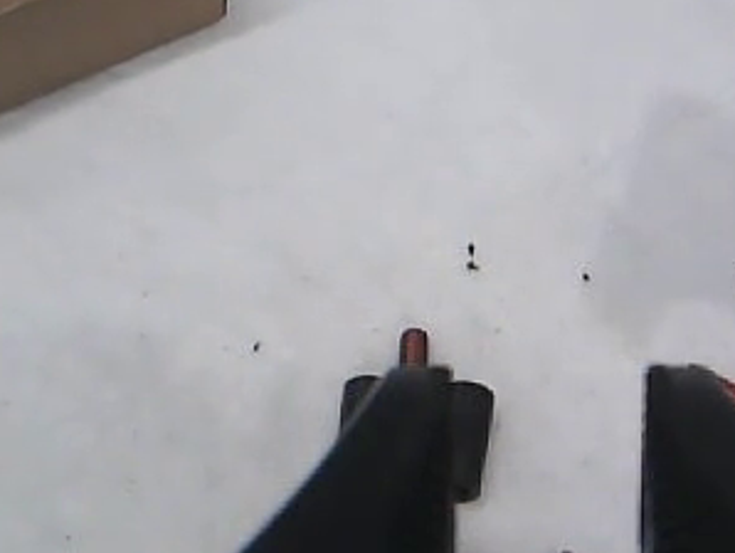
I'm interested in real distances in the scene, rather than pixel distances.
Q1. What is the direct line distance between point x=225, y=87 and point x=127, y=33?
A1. 0.040 meters

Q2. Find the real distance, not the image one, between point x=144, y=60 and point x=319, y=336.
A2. 0.130 meters

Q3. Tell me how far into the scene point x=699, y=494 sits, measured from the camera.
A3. 0.091 meters

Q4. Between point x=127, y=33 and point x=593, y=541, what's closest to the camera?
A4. Point x=593, y=541

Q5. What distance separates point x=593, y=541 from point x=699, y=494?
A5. 0.306 meters

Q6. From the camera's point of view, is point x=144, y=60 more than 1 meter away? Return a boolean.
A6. False

